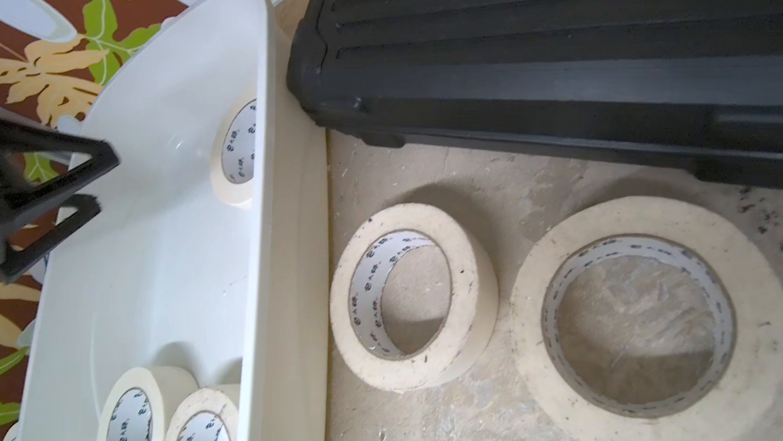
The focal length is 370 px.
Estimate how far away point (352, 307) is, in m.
0.26
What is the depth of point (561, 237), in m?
0.20
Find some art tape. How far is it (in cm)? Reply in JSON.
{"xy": [148, 391], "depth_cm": 35.1}
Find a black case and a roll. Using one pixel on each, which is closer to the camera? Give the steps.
Black case: pixel (757, 60), depth ≈ 13.7 cm
Roll: pixel (401, 229), depth ≈ 25.1 cm
Compare the depths: 13.7 < 25.1
Closer to the camera: black case
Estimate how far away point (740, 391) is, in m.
0.15
